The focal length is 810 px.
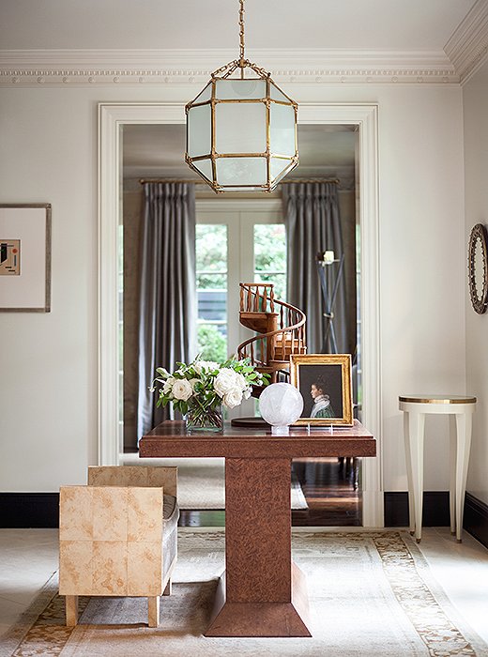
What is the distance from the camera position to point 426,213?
17.4 feet

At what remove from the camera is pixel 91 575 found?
327 cm

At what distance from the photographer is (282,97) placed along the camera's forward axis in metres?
3.55

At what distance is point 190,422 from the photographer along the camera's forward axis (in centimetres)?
348

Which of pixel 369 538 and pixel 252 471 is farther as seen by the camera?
pixel 369 538

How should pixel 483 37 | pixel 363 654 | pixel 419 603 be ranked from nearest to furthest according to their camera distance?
pixel 363 654 < pixel 419 603 < pixel 483 37

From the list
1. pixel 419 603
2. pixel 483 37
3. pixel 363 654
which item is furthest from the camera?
pixel 483 37

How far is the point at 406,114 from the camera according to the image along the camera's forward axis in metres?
5.32

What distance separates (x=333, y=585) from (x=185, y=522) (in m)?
1.62

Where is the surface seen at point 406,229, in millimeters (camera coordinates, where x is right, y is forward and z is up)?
(1062, 5301, 646)

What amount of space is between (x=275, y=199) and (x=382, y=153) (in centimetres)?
392

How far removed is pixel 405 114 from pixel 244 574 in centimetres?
330

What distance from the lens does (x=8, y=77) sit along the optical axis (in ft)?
17.4

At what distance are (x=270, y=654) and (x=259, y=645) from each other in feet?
0.38

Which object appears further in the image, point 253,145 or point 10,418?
point 10,418

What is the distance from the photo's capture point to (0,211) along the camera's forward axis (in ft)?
17.4

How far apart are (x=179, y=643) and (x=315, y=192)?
6.58 metres

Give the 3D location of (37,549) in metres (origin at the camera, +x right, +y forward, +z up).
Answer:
(-1.19, 4.66, -1.27)

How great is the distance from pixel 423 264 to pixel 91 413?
2374mm

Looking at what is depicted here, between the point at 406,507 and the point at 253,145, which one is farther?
the point at 406,507

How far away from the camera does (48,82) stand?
209 inches

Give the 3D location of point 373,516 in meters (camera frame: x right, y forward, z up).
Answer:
(0.84, 5.23, -1.21)

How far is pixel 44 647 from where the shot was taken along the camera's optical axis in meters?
3.11
